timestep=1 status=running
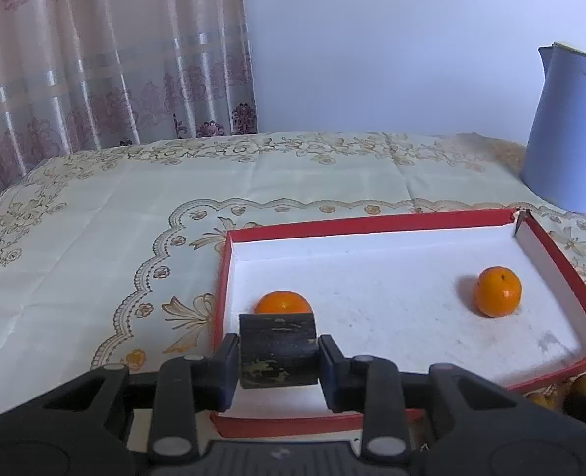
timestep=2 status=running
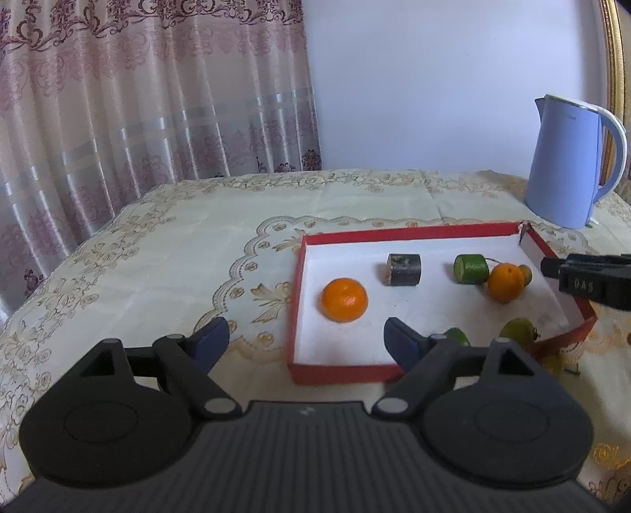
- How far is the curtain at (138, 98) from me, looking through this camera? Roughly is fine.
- around 69 centimetres
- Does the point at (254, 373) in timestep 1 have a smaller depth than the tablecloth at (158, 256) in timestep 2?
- yes
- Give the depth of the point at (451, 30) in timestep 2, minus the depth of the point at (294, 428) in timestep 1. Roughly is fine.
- 58 centimetres
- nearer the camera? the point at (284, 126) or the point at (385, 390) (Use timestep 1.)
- the point at (385, 390)
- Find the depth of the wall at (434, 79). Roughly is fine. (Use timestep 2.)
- around 92 centimetres
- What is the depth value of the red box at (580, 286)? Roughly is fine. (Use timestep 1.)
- around 25 centimetres
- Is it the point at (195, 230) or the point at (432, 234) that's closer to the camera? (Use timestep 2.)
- the point at (432, 234)
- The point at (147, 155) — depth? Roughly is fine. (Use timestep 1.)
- around 58 centimetres
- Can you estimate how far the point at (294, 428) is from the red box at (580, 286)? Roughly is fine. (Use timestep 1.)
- around 27 centimetres
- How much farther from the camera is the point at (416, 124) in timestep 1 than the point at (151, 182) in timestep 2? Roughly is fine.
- 29 centimetres
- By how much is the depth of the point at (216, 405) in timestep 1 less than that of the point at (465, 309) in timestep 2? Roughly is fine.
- 17 centimetres
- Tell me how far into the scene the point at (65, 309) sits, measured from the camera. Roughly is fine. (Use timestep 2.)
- around 32 centimetres
